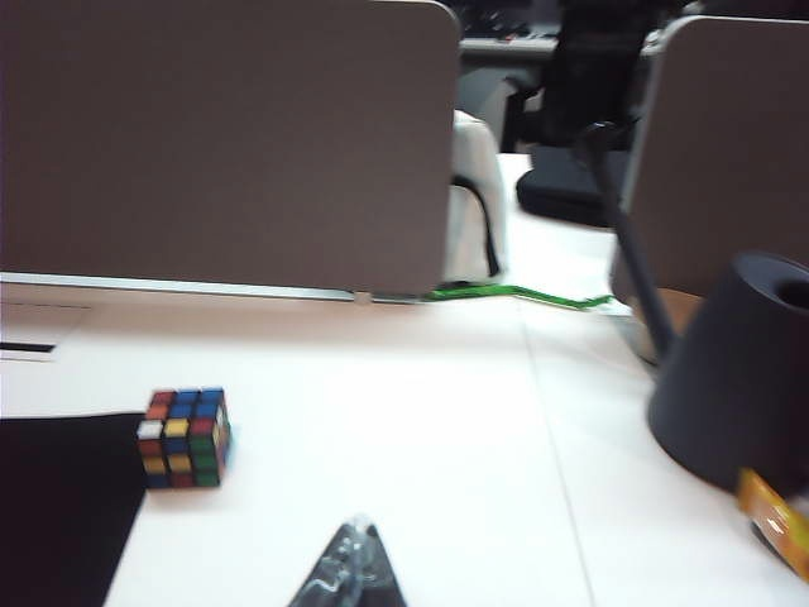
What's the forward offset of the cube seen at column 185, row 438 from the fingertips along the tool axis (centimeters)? 25.7 centimeters forward.
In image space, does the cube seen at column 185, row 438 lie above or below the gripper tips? In the image, the cube seen at column 185, row 438 is above the gripper tips.
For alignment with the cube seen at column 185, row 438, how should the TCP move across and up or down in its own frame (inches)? Go 6.7 inches left and 9.4 inches down.
